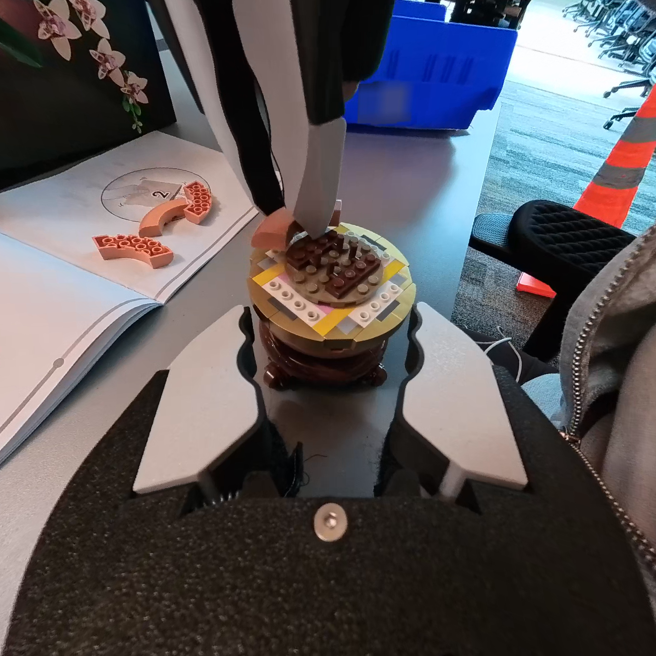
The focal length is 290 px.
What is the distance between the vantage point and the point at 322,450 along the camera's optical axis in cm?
15.2

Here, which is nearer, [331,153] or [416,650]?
[416,650]

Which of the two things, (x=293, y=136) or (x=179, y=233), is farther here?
(x=179, y=233)

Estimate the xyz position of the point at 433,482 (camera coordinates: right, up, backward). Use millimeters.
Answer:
(25, -37, -68)

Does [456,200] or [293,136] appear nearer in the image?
[293,136]

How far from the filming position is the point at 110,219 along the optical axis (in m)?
0.234

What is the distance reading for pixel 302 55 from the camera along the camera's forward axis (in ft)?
0.254

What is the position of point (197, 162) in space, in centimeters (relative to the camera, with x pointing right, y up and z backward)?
(-13.6, 17.4, -29.9)

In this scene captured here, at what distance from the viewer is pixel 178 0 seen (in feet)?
0.312

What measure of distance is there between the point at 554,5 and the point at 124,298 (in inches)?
290.18

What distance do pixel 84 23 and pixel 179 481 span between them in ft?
1.219

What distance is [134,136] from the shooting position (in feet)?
1.015

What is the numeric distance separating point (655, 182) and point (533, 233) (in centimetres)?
296.4

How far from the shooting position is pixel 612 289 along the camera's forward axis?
0.134 m

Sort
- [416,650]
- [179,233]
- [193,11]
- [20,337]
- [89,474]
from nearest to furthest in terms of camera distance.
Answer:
[416,650] → [89,474] → [193,11] → [20,337] → [179,233]

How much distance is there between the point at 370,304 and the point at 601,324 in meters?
0.099

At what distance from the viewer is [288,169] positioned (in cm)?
10.8

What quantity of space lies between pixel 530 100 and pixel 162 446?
4.147m

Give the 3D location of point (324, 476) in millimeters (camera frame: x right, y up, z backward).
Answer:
(-1, -75, -146)

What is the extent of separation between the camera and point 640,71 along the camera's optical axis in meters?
3.437

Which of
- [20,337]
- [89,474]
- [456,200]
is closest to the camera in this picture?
[89,474]

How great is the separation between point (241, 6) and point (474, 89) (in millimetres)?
409

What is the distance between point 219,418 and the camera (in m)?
0.074
